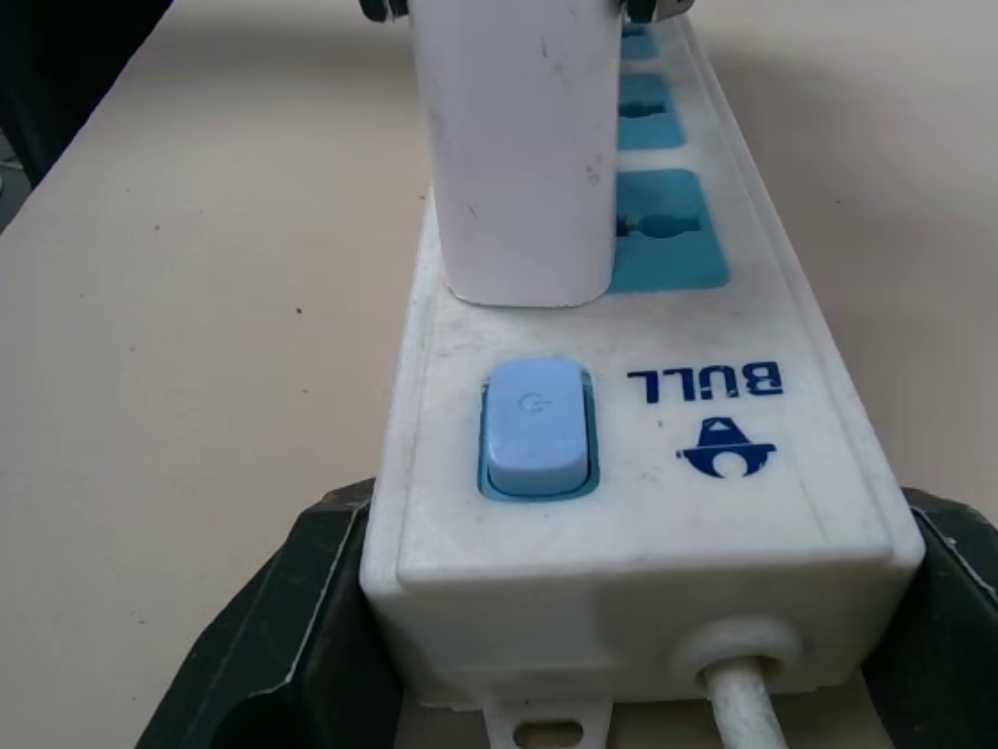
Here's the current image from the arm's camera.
Would a robot that believes the blue switch at x=534, y=425 is further right than the power strip at x=735, y=524 in this view be mistaken? yes
If I'm facing the camera, should I look to my left or right of the power strip at x=735, y=524 to find the blue switch at x=534, y=425? right
